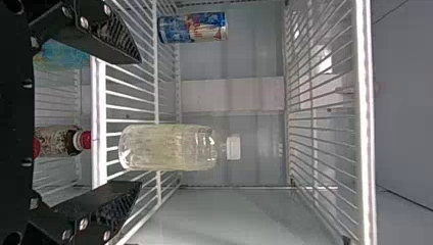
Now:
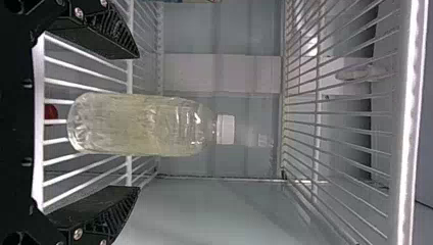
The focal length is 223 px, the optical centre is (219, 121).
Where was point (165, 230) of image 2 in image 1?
[190, 230]
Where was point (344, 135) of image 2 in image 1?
[347, 144]
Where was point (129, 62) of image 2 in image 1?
[155, 95]
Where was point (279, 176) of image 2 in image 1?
[288, 183]
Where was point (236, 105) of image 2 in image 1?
[246, 122]
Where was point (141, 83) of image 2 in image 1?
[164, 108]
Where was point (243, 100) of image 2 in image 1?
[252, 117]
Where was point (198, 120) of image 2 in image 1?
[212, 142]
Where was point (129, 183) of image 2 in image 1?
[158, 193]
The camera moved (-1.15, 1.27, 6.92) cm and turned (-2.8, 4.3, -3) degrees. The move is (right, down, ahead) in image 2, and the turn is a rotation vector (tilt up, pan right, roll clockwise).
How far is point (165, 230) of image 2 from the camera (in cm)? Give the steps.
In image 1: (190, 230)
Lens distortion: small
Without the rotation = (190, 230) rotated by (2.8, -4.3, 3) degrees = (168, 216)
Disparity in y = 216 − 230 = -14 px
Pixels from centre = 216 − 121 = 95 px
Depth = (focal length × move down − pixels from centre × move ahead) ÷ disparity = (223 × 1.27 − 95 × 6.92) ÷ (-14) = (283.21 − 657.4) ÷ (-14) = -374.19 ÷ (-14) = 26.7 cm
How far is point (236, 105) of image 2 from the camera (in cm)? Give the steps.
In image 1: (246, 122)
Lens distortion: small
Without the rotation = (246, 122) rotated by (2.8, -4.3, 3) degrees = (229, 112)
Disparity in x = 229 − 236 = -7 px, too small to triangulate
Estimated depth ≈ 51.3 cm
